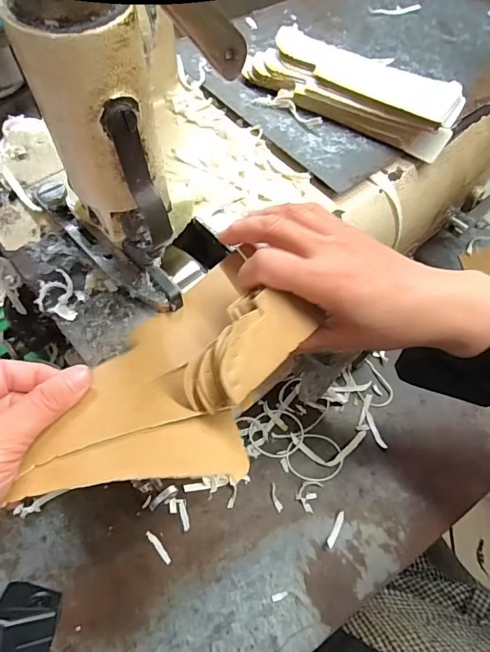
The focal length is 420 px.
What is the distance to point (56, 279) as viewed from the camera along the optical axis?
29.2 centimetres

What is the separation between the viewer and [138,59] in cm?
17.1

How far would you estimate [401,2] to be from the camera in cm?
48.3

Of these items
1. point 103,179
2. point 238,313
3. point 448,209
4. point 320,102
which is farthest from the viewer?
point 448,209

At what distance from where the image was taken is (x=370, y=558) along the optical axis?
1.130 ft

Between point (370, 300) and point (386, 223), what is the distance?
0.482 feet

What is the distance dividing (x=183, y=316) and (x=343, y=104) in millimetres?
233

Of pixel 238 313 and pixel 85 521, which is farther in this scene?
pixel 85 521

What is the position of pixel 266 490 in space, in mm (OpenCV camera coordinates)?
(18, 143, 365)

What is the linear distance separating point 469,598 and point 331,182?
1.195 ft

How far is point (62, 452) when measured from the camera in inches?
8.38

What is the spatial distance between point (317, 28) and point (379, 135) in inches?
7.38

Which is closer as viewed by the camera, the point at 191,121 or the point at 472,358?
the point at 472,358

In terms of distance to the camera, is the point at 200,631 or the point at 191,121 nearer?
the point at 200,631

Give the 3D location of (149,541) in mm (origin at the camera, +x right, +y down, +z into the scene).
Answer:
(-78, 176, 342)

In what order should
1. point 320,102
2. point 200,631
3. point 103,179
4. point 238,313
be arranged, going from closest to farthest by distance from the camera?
point 103,179, point 238,313, point 200,631, point 320,102

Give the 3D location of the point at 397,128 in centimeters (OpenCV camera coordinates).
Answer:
(12.6, -16.3, 34.6)

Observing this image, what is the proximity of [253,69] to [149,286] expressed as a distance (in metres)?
0.242

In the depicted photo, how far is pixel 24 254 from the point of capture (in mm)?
298

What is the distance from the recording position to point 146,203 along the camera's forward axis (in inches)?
8.11

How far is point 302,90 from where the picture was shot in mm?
365

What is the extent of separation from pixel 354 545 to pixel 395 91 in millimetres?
378

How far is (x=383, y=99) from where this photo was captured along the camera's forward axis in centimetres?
34.3
